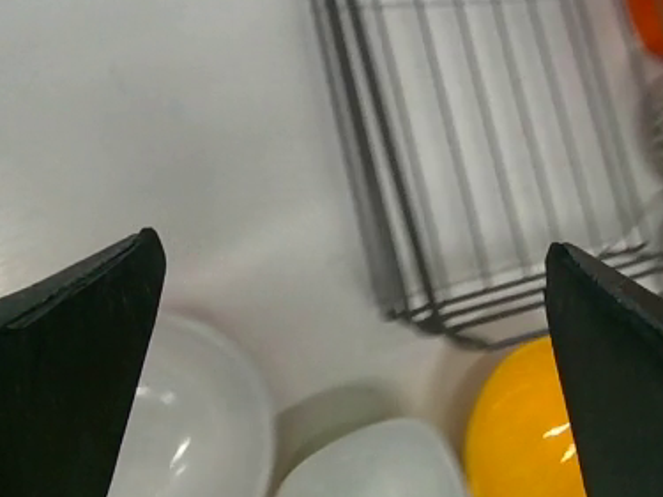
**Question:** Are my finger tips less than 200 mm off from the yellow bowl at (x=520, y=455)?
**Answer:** no

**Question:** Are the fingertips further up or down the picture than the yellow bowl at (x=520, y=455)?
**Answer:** up

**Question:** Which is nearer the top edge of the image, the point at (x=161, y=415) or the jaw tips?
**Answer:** the jaw tips

